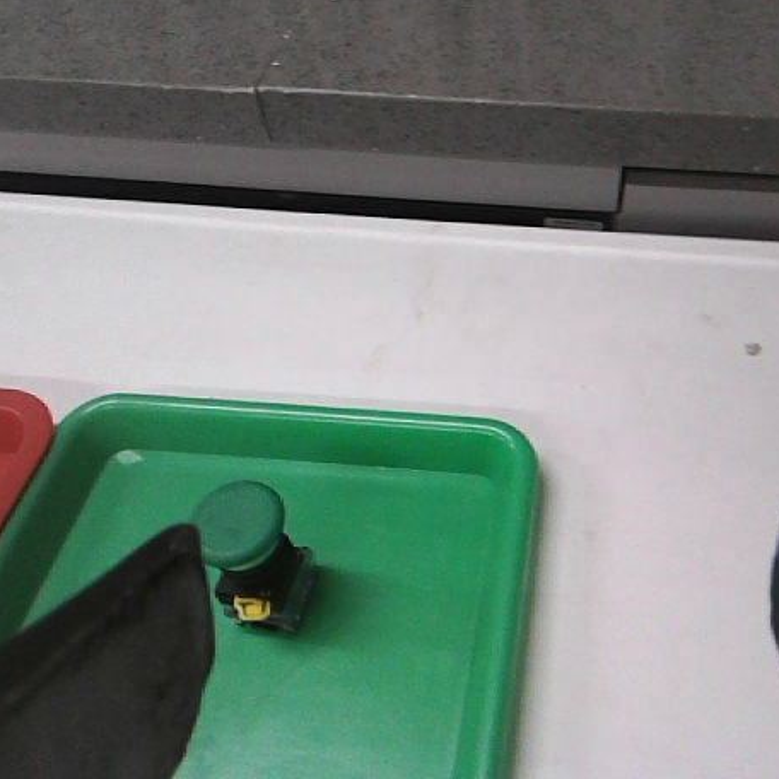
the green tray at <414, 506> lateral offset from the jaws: left: 4 cm
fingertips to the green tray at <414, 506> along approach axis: 27 cm
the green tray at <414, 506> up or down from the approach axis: down
